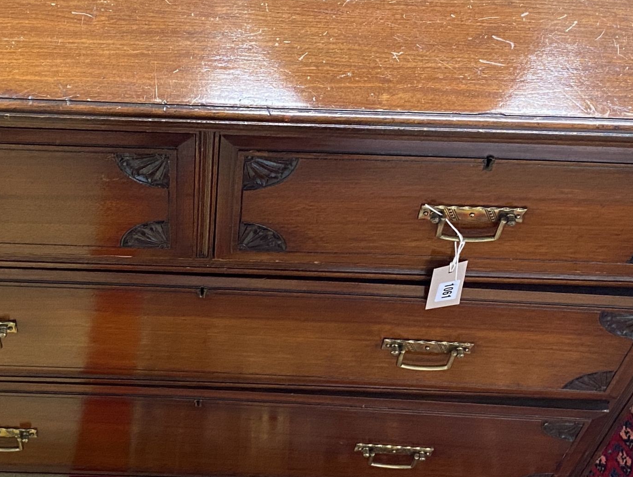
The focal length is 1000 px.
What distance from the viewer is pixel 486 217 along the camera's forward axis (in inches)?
40.4

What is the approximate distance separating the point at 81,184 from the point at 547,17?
0.48 m

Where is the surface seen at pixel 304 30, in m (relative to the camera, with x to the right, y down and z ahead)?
(-0.01, -0.20, 0.95)

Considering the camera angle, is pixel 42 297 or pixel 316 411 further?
pixel 316 411

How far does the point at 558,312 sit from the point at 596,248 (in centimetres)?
11

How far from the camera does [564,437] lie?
136cm

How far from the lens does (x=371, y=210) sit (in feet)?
3.33

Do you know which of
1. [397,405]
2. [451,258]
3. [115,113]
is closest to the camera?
[115,113]

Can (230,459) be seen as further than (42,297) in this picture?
Yes

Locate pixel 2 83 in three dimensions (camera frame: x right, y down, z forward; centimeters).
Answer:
(-28, -14, 87)

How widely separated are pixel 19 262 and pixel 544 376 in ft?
2.11

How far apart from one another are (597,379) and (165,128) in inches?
25.8

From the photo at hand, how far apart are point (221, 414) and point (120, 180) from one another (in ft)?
1.48

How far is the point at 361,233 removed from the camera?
3.41 feet

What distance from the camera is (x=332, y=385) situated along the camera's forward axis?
1.26 m

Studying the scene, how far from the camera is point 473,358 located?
1221 millimetres

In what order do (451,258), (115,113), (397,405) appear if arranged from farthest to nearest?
(397,405)
(451,258)
(115,113)

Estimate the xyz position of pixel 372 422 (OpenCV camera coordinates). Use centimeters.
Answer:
(7, 24, 133)

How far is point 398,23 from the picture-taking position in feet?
3.18

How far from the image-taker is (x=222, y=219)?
1014 mm

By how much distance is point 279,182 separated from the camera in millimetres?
982

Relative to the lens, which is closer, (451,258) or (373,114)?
(373,114)

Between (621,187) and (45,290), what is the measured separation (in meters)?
0.61
